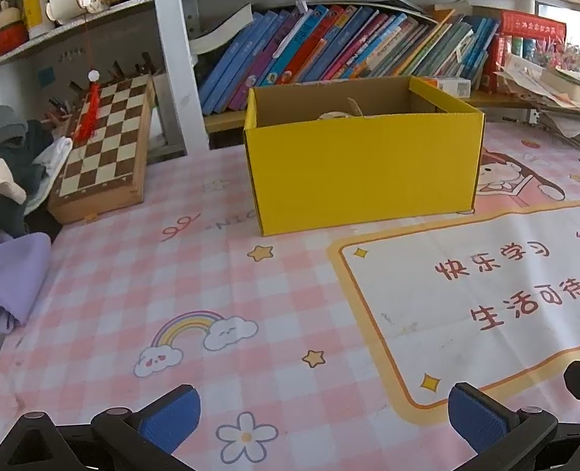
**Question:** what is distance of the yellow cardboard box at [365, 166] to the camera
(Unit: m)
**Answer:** Somewhere near 0.37 m.

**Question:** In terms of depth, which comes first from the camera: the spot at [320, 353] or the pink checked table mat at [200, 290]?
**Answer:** I'd say the spot at [320, 353].

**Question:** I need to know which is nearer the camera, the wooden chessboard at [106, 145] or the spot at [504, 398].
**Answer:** The spot at [504, 398] is closer to the camera.

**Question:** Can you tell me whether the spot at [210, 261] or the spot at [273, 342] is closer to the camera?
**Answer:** The nearer one is the spot at [273, 342].

